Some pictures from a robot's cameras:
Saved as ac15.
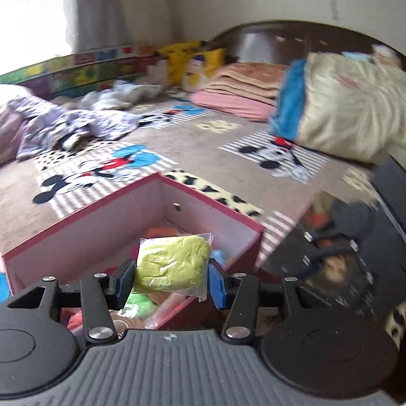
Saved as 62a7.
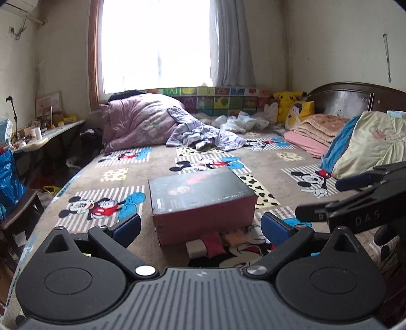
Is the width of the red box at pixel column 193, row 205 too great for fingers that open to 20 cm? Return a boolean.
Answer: true
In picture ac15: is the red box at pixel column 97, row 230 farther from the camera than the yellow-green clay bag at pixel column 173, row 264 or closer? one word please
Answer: farther
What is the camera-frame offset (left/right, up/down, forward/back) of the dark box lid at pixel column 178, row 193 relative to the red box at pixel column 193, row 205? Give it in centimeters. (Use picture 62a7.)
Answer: 5 left, then 2 up, then 6 forward
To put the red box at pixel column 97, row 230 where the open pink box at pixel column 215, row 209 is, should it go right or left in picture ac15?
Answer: right
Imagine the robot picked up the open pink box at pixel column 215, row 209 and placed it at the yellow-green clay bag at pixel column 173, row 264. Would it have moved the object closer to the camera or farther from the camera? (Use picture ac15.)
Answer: closer
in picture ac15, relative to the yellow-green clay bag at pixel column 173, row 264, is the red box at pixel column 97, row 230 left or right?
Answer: left
